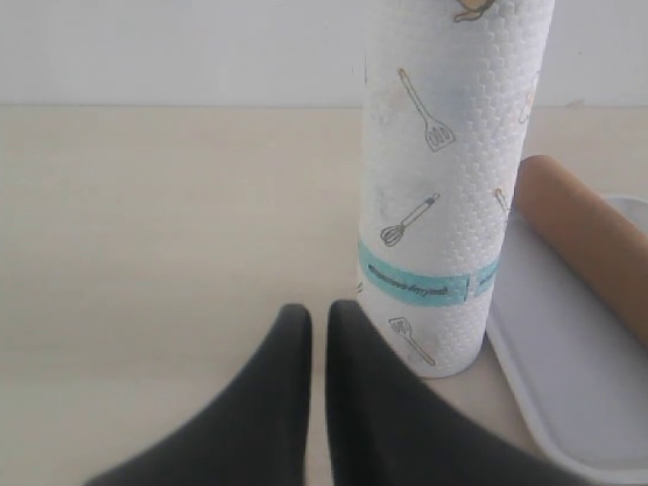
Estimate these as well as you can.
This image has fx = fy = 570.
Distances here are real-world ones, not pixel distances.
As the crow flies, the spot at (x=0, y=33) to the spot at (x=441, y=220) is 0.56 meters.
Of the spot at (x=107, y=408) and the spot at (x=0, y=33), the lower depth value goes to the spot at (x=107, y=408).
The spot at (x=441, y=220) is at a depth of 0.28 meters.
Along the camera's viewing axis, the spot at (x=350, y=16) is 0.61 meters out.
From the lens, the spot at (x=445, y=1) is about 0.22 meters away.
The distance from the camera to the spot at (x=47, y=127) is 0.61 meters.
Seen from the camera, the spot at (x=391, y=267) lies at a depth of 0.30 meters.
